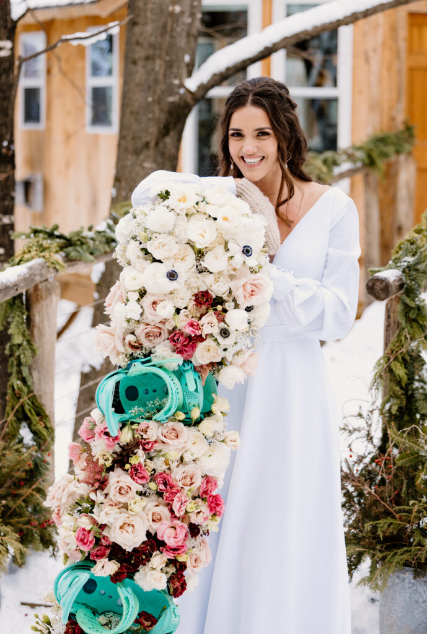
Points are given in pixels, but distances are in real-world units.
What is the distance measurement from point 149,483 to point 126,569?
0.23 metres

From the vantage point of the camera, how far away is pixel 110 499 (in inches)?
78.7

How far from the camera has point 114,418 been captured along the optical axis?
78.5 inches

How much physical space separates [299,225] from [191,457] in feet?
3.15

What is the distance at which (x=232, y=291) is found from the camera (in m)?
2.10

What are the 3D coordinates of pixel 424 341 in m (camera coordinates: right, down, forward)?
(0.89, 0.10, 3.13)

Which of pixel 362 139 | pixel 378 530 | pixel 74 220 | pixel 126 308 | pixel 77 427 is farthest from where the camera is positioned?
pixel 74 220

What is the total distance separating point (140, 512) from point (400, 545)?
1.42m

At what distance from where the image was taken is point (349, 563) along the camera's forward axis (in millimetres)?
3000

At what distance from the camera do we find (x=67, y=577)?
2016 millimetres

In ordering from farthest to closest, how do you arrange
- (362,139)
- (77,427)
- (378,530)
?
(362,139)
(77,427)
(378,530)

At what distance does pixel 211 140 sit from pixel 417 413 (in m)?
5.84

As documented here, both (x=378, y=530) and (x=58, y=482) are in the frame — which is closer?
(x=58, y=482)

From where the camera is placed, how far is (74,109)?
9.43m

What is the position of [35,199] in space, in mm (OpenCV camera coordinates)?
(-2386, -1578, 9859)

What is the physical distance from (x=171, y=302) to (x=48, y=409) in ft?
5.69

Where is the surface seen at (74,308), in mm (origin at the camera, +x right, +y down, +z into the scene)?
(-1878, -122, 9977)

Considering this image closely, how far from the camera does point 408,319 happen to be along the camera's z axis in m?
3.20

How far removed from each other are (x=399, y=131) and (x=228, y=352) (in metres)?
6.42

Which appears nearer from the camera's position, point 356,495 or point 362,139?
point 356,495

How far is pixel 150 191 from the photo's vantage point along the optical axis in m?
2.17

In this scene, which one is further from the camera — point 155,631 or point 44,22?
point 44,22

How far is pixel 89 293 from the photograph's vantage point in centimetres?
938
